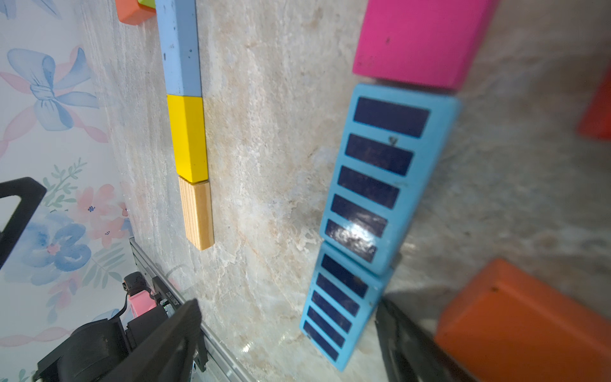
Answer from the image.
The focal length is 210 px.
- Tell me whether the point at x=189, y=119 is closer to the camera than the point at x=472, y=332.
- No.
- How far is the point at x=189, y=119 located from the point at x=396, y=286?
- They're about 0.161 meters apart.
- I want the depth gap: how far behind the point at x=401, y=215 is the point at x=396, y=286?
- About 0.022 meters further away.
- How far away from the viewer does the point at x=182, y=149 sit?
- Roughly 0.167 meters from the viewpoint.
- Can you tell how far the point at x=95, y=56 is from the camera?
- Estimated at 0.359 meters.
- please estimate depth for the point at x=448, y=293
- It's 0.077 meters away.
